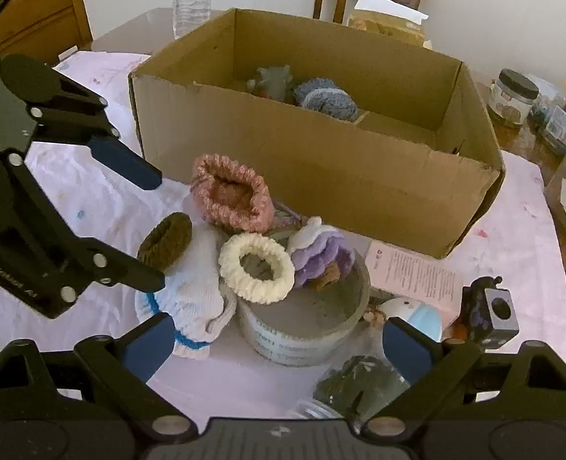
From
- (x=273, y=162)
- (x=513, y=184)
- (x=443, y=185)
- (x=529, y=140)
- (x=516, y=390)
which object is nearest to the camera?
(x=516, y=390)

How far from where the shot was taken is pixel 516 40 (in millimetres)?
1023

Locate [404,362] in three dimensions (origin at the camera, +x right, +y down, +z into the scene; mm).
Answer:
(40, 43, 109)

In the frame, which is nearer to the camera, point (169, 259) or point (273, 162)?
point (169, 259)

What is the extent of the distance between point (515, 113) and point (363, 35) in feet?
0.955

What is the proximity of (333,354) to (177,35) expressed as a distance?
1.873 ft

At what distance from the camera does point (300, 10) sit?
1206 mm

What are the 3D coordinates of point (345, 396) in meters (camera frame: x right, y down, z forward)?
(0.035, 0.091, 0.184)

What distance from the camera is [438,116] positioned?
411mm

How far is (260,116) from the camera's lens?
0.240m

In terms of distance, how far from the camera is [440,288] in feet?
0.795

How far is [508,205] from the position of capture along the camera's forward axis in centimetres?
35.6

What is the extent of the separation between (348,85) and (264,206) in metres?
0.278

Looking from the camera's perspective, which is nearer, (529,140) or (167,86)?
(167,86)

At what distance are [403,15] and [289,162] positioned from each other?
470mm

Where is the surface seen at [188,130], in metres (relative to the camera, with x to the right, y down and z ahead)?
(-0.073, -0.078, 0.272)

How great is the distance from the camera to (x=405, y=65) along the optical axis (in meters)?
0.380

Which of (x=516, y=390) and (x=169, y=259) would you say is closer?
(x=516, y=390)

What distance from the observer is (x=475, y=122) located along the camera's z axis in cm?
28.8

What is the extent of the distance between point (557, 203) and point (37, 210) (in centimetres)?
49.5

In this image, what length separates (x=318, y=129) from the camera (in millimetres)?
234

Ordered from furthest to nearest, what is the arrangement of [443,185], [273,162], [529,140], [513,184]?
[529,140], [513,184], [273,162], [443,185]

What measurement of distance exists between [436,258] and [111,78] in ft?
1.528
